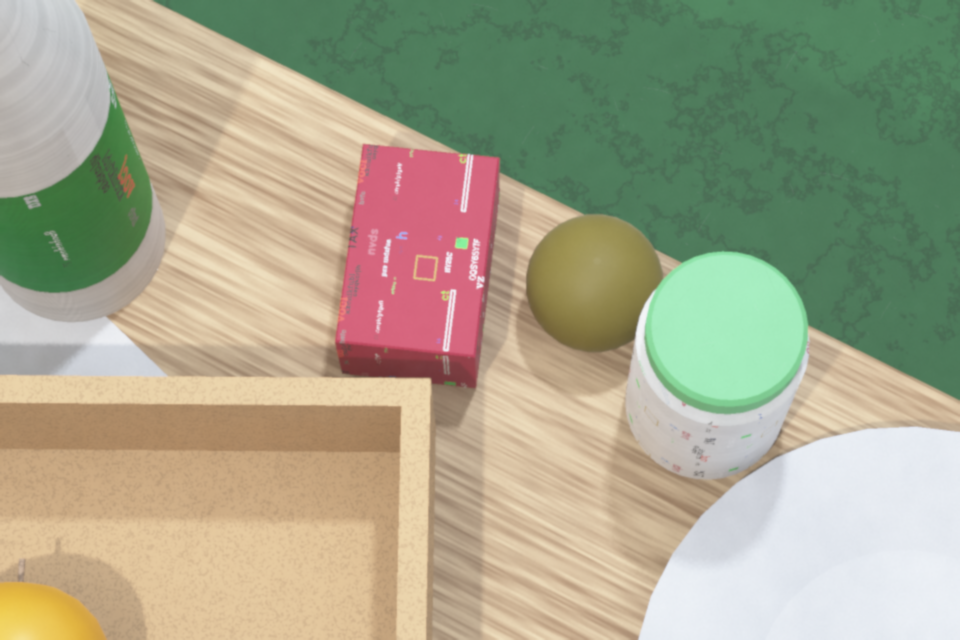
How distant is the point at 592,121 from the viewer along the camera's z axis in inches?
73.18

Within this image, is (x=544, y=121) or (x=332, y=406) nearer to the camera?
(x=332, y=406)

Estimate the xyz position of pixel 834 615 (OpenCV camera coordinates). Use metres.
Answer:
(0.143, 0.119, 0.955)

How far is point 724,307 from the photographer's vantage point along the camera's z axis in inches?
34.78

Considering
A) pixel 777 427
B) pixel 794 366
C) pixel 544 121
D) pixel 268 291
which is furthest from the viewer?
pixel 544 121

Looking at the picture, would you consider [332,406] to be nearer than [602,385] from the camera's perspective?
Yes

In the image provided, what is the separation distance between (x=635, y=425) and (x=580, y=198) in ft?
2.911

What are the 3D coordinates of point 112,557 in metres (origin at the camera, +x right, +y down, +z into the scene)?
(-0.150, 0.097, 0.967)

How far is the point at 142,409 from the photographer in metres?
0.919

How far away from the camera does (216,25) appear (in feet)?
6.190

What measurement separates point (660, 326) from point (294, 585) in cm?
19.5

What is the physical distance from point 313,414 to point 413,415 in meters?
0.042

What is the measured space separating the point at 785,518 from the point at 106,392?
0.908 ft

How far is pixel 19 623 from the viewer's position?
887 mm

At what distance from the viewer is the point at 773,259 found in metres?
1.823

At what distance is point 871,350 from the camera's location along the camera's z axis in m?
1.800

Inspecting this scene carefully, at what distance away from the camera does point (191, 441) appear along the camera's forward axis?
3.168 ft
